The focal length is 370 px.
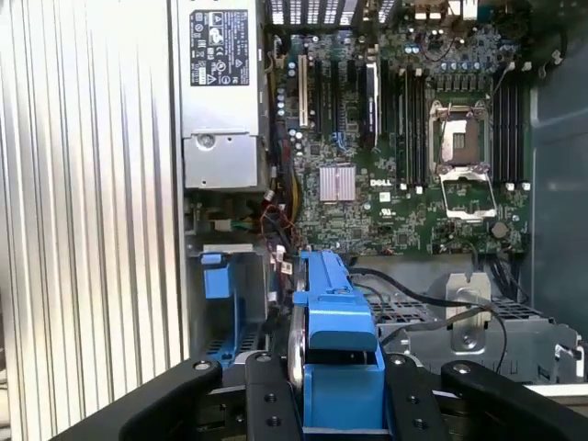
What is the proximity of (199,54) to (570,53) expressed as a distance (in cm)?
40.1

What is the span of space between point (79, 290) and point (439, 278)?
1.517ft

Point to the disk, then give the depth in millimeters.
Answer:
(333,308), 110 millimeters

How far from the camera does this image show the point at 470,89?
1.493 ft

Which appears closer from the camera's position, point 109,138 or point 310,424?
point 310,424

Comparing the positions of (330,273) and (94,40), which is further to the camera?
(94,40)

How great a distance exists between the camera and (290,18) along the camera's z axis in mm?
430

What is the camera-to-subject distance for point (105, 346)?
0.49m

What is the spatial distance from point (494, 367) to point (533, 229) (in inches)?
7.50

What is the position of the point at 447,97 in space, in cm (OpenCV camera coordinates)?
(19.5, -16.2, 45.7)

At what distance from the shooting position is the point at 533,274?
46.7 cm

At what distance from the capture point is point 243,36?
308 mm

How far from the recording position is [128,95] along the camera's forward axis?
0.47 metres

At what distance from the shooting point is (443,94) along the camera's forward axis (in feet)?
1.50

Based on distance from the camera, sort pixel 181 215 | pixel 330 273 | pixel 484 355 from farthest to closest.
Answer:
pixel 484 355
pixel 181 215
pixel 330 273

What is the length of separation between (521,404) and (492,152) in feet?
1.46

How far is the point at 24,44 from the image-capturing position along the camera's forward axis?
474mm

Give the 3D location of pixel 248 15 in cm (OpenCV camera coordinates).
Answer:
(-3.8, -17.9, 30.7)
